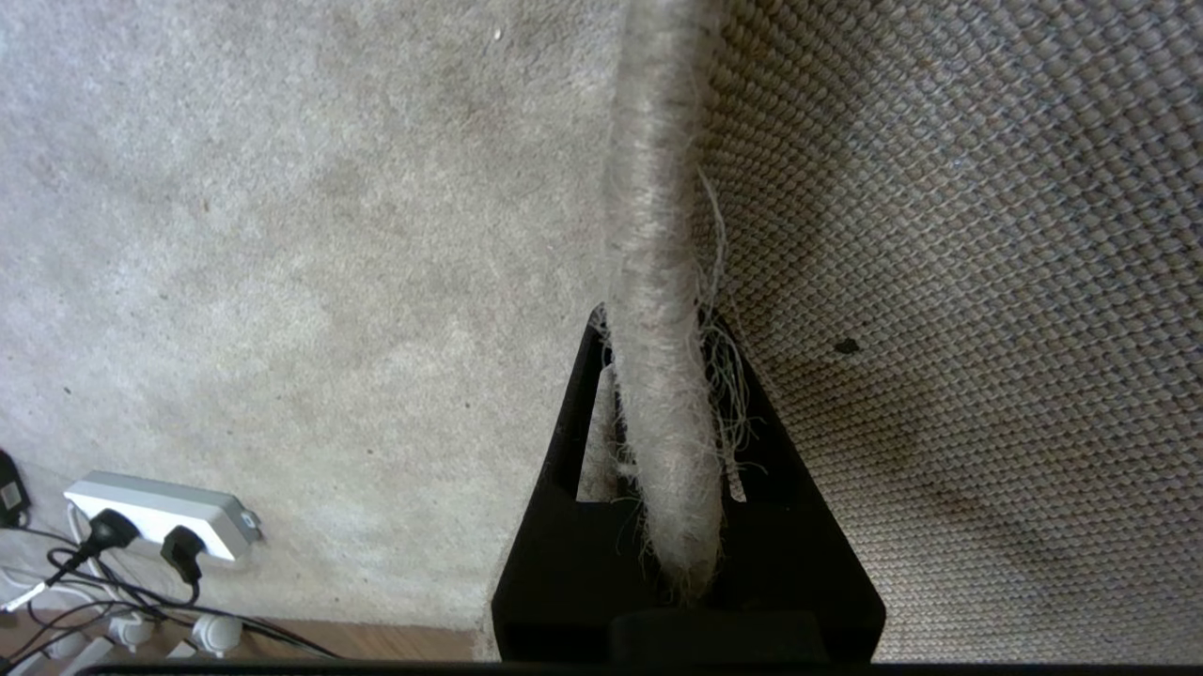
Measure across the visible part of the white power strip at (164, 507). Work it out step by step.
Physical size ≈ 6.0 cm
Endpoints: (155, 544), (170, 484)
Size in pixels = √((170 - 155)² + (544 - 484)²) = 62 px
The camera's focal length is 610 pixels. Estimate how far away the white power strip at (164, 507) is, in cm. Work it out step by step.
Distance from the camera = focal length × physical size / size in pixels = 610 × 6.0 / 62 = 59.0 cm
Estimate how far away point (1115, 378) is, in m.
0.185
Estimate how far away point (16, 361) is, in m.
0.518
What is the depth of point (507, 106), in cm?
25.5
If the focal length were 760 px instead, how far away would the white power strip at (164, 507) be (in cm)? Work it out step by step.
Distance from the camera = focal length × physical size / size in pixels = 760 × 6.0 / 62 = 73.5 cm
